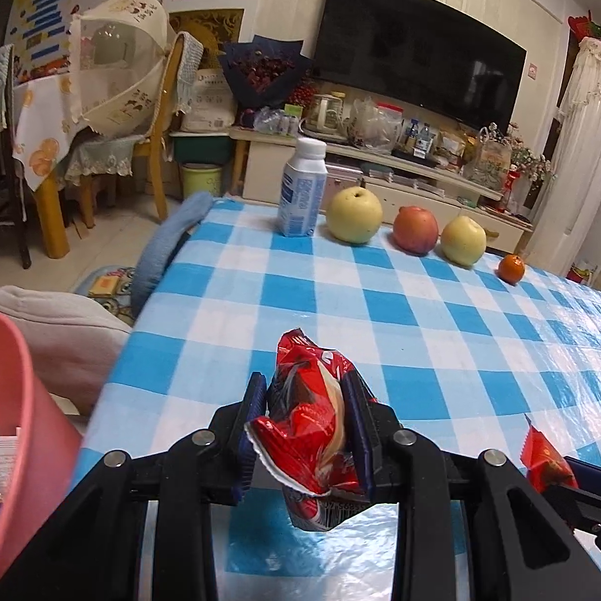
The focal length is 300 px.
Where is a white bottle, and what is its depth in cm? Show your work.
Location: (302, 194)
Edges: (280, 183), (324, 192)
Apparent size = sqrt((324 - 280)^2 + (192 - 183)^2) = 45 px
True size: about 5.9 cm
Distance = focal length * true size / apparent size = 300 * 5.9 / 45 = 39.3 cm
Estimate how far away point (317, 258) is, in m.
0.377
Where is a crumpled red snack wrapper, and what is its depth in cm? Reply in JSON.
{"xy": [309, 421], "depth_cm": 8.1}
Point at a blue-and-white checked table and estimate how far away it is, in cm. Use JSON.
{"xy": [433, 337], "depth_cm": 29.6}
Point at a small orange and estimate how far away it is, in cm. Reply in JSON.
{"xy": [512, 268], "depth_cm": 43.4}
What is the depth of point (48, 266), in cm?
92.3
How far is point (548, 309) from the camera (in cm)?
40.8
